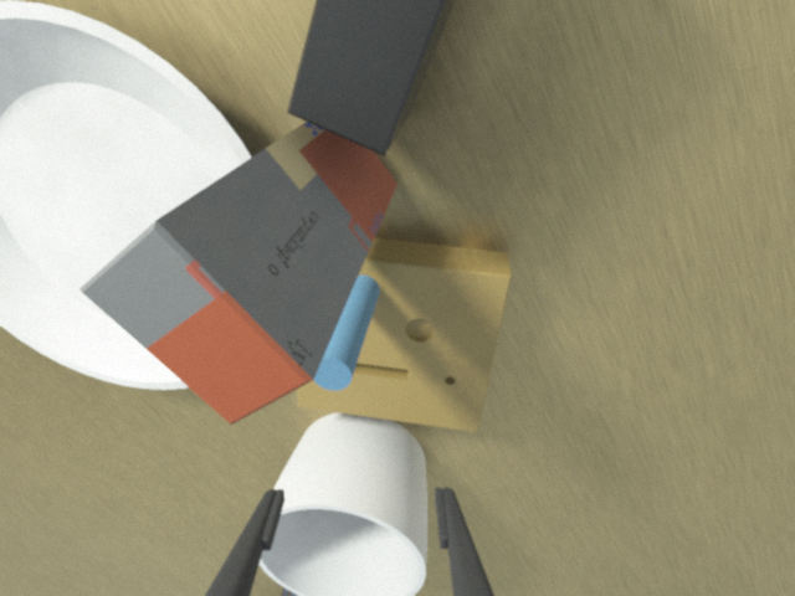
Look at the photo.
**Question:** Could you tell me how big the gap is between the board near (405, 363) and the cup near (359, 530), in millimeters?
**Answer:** Approximately 15 mm

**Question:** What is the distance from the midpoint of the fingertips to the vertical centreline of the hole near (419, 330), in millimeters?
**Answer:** Approximately 10 mm

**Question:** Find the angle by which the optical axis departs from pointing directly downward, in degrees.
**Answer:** Approximately 32°

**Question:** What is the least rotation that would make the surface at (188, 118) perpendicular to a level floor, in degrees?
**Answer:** Approximately 55°

